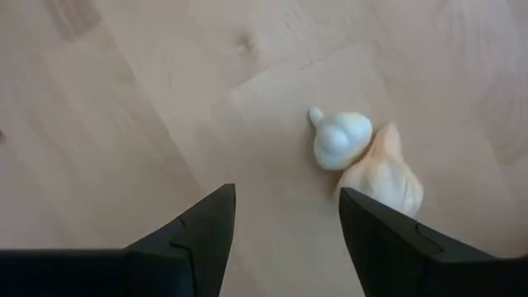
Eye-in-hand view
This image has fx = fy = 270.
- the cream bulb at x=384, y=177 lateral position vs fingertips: 5.2 centimetres right
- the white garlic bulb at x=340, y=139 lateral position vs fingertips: 3.0 centimetres right
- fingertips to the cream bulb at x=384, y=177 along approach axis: 3.0 centimetres
